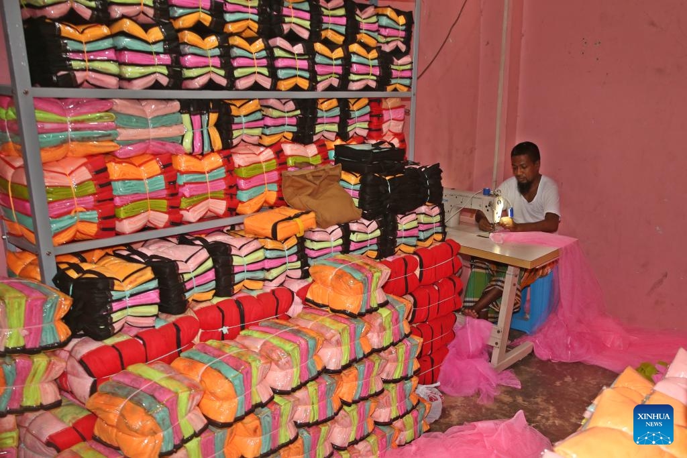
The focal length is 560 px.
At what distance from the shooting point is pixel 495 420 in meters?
3.42

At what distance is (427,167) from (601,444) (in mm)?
2294

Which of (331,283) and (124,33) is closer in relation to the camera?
(124,33)

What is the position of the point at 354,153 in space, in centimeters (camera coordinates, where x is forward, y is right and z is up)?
(349, 7, 47)

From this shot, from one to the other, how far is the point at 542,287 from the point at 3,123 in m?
3.85

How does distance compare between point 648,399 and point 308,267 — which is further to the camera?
point 308,267

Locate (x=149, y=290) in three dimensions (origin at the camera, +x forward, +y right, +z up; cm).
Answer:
(251, -87, -27)

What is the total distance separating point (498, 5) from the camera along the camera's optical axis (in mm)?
5176

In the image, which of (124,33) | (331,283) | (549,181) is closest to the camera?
(124,33)

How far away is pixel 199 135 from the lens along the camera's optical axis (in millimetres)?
2893

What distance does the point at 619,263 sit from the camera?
16.8 ft

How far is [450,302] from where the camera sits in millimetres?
3883

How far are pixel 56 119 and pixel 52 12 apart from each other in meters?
0.43

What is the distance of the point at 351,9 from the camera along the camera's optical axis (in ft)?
11.4

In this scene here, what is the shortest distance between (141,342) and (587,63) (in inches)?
175

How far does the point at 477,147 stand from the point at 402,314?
115 inches

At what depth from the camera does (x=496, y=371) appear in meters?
4.25

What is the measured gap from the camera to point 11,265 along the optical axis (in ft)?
8.71

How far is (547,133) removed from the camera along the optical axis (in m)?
5.35

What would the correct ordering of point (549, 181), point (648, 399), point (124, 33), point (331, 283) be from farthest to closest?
1. point (549, 181)
2. point (331, 283)
3. point (124, 33)
4. point (648, 399)

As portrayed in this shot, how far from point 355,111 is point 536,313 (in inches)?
90.1

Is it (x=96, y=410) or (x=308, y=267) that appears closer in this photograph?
(x=96, y=410)

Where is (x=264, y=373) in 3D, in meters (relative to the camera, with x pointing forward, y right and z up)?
(2.46, -0.35, -0.63)
